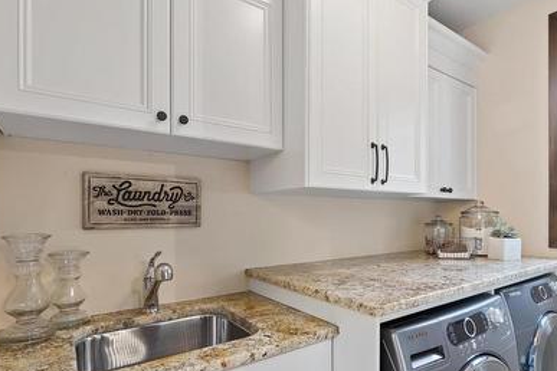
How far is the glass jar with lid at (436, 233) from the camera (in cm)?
219.1
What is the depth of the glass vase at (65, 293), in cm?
107.0
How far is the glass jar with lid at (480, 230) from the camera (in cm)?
208.6
